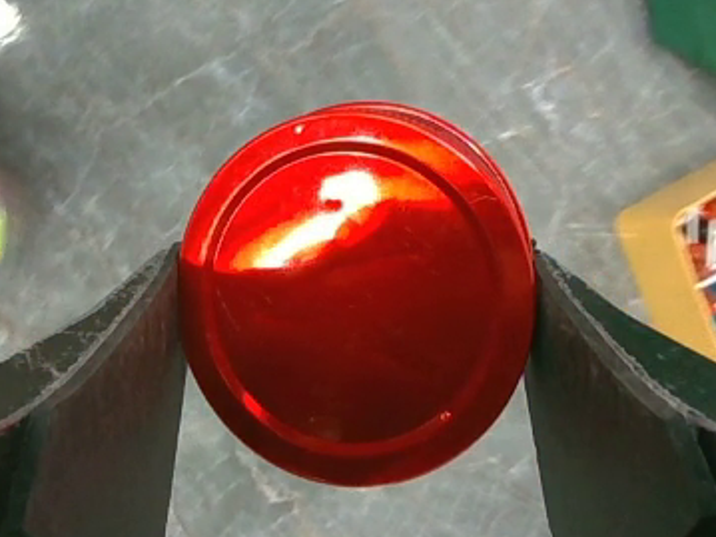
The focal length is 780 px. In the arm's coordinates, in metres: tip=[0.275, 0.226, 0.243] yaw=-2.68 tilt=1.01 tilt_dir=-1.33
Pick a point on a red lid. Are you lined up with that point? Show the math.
Red lid: pixel (361, 284)
Spot straight below the gripper: (359, 274)
Error right in the image ≈ -0.006 m
Error up in the image ≈ -0.001 m
Image right, in the arm's axes = (cos(yaw), sin(yaw)) = (cos(-2.68), sin(-2.68)) = (-0.895, -0.445)
Image up, in the arm's axes = (-sin(yaw), cos(yaw)) = (0.445, -0.895)
Move = error right * image right + error up * image up = -0.006 * (-0.895, -0.445) + (-0.001) * (0.445, -0.895) = (0.005, 0.004) m
Target = tip + move = (0.275, 0.226) + (0.005, 0.004) = (0.280, 0.230) m
Distance to move = sqrt(0.005^2 + 0.004^2) = 0.006 m
Lined up (within 0.02 m)? 0.006 < 0.02, so yes
